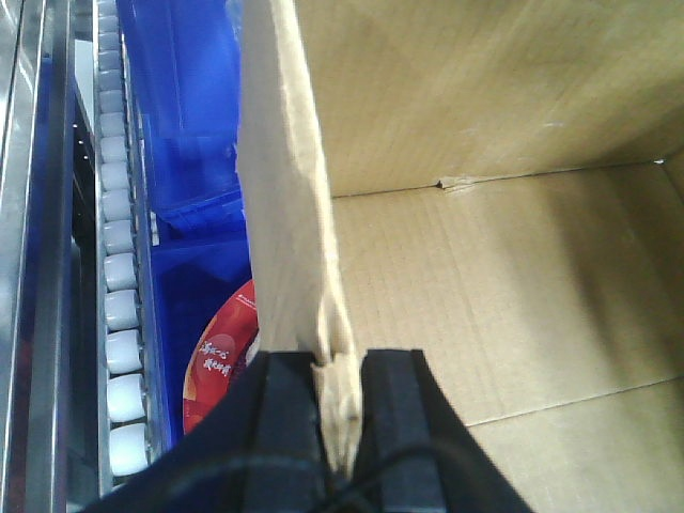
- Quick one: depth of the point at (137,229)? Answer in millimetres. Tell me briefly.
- Seen from the camera, the point at (137,229) lies at a depth of 500 mm.
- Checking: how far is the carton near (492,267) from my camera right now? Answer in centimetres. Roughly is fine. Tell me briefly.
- The distance between the lens and the carton near (492,267) is 34 cm.
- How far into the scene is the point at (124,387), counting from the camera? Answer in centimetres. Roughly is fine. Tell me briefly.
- The point at (124,387) has a depth from the camera of 42 cm.
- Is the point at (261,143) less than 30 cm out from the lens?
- Yes.
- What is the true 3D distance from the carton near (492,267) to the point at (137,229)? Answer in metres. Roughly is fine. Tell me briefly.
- As the crow flies, the carton near (492,267) to the point at (137,229) is 0.32 m.
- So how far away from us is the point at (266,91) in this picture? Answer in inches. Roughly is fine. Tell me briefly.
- The point at (266,91) has a depth from the camera of 5 in.
